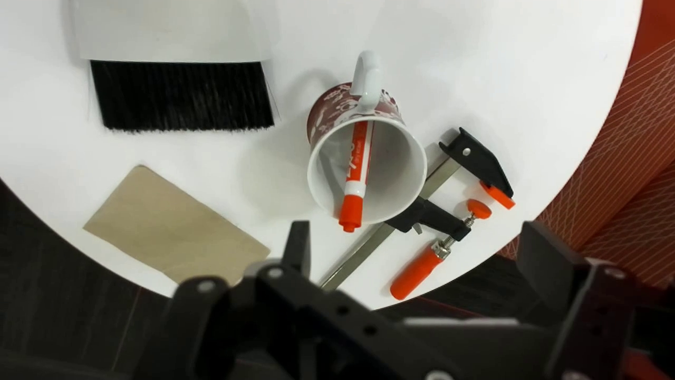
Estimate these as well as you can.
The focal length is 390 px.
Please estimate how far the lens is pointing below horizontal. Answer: 57°
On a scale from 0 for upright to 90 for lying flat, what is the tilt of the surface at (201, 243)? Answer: 89°
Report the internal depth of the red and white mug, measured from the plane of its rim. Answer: 3.6 inches
